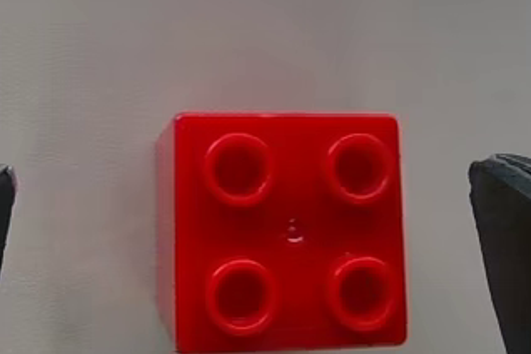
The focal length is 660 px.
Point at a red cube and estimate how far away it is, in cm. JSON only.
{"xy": [284, 229], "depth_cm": 9.9}
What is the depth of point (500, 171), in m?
0.09
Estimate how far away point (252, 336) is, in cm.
9.4
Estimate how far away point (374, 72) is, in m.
0.14
